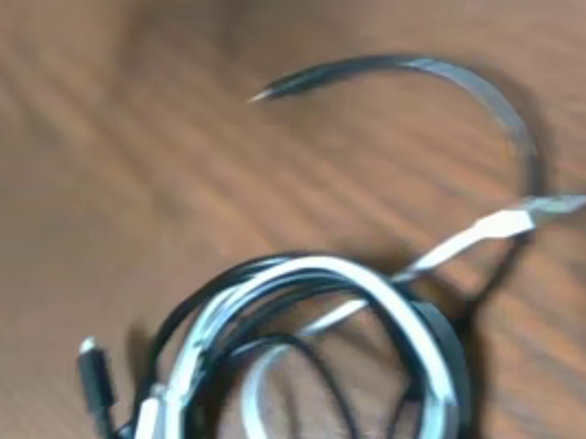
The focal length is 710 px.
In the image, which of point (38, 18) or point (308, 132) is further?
point (38, 18)

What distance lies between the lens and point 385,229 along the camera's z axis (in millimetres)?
252

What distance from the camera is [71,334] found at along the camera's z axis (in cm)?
28.5

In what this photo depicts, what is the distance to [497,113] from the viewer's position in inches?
9.96

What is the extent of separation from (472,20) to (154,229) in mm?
147

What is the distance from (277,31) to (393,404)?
0.161 meters

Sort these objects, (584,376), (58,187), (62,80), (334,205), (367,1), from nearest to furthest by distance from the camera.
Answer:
(584,376), (334,205), (367,1), (58,187), (62,80)

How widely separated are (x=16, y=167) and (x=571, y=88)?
0.237 m

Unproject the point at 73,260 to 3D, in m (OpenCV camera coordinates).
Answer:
(-0.091, 0.017, 0.298)

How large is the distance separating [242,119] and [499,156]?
104mm

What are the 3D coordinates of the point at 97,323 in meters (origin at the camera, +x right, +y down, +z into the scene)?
(-0.077, 0.041, 0.282)

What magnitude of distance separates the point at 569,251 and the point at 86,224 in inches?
7.51

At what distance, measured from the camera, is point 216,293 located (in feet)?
0.848

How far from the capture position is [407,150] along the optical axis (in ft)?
0.855

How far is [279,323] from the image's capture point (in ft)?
0.832

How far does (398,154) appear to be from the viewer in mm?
261

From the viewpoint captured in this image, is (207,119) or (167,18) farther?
(167,18)

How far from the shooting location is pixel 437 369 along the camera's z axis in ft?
0.690

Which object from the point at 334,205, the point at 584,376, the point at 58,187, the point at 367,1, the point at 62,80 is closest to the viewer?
the point at 584,376

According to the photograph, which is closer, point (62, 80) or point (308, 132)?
point (308, 132)

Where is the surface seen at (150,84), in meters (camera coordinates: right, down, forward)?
(-0.062, -0.058, 0.317)

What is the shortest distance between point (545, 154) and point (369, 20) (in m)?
0.091

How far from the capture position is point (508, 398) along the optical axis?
0.710 feet
